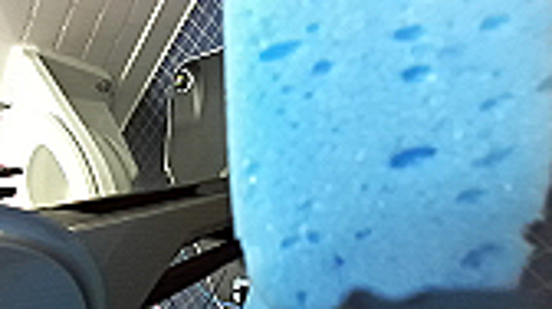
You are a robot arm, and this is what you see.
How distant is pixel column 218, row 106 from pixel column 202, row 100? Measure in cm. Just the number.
5.1
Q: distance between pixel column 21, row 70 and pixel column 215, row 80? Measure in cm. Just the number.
57.8
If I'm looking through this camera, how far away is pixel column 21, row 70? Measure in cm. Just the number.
76.7
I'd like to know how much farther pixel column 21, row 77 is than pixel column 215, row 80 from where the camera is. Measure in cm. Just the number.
15.7
